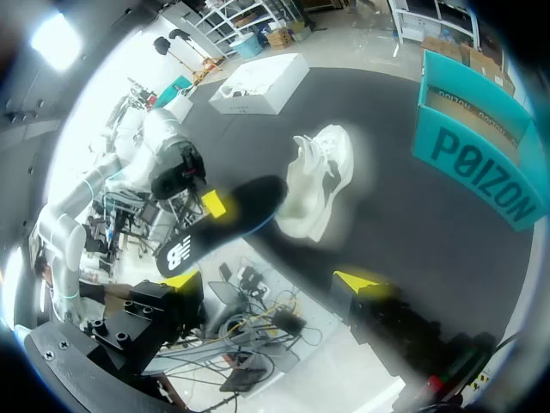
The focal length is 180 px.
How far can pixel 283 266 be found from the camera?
40.7 cm

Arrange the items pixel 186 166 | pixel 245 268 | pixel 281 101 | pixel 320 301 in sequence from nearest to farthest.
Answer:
1. pixel 186 166
2. pixel 320 301
3. pixel 281 101
4. pixel 245 268

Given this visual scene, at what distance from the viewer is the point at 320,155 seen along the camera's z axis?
32.3 centimetres

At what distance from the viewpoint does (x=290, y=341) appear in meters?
0.87

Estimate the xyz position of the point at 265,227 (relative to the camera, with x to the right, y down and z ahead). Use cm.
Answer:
(-1.0, 4.8, 46.5)

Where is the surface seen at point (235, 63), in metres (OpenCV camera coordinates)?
(-0.795, -3.426, 3.214)

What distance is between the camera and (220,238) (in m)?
0.26

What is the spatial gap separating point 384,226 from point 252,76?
766 millimetres

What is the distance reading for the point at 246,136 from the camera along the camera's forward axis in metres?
0.63

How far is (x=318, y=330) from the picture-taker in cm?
84.8

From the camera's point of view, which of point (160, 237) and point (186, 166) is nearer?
point (186, 166)

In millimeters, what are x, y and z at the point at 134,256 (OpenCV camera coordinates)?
(-2572, 920, 2694)

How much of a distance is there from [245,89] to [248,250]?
110.0cm

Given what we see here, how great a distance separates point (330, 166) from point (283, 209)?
13.3 centimetres

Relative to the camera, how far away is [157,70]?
272.6cm

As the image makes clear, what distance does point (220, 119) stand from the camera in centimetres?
78.6

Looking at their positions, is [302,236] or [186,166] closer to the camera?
[186,166]

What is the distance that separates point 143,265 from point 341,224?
10.301 feet

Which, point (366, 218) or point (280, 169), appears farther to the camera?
point (280, 169)

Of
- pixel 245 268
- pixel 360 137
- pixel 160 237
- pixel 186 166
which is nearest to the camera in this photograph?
pixel 186 166

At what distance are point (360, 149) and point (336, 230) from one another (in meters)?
0.21

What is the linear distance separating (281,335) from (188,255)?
39.61 inches

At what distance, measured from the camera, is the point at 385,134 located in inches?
14.16
